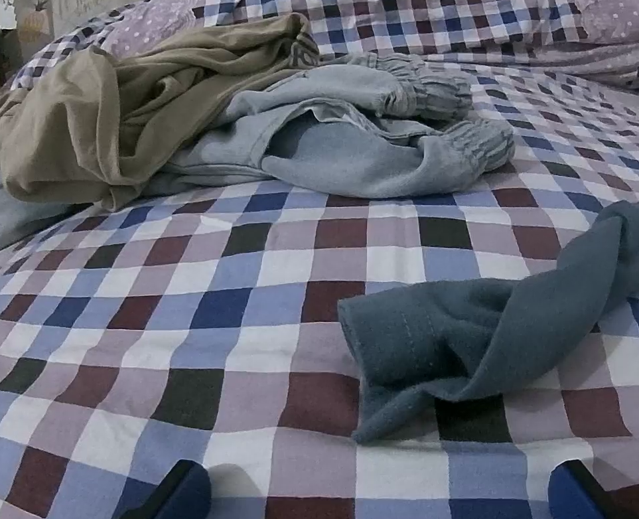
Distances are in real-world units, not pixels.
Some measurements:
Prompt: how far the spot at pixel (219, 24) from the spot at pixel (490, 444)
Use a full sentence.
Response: A straight line from the spot at pixel (219, 24) to the spot at pixel (490, 444) would be 68.6 centimetres long.

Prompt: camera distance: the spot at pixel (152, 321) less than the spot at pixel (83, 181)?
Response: Yes

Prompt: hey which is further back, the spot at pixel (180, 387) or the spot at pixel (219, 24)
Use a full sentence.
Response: Between the spot at pixel (219, 24) and the spot at pixel (180, 387), the one that lies farther from the camera is the spot at pixel (219, 24).

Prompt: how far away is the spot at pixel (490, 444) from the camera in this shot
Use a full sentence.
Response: Relative to the camera, the spot at pixel (490, 444) sits at a depth of 10.0 centimetres.

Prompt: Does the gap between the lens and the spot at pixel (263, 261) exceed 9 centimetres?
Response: Yes

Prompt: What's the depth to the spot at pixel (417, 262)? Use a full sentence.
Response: From where the picture was taken, the spot at pixel (417, 262) is about 17.8 centimetres away.

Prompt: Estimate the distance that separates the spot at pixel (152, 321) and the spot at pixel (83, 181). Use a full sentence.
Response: The direct distance between the spot at pixel (152, 321) and the spot at pixel (83, 181) works out to 14.6 centimetres.

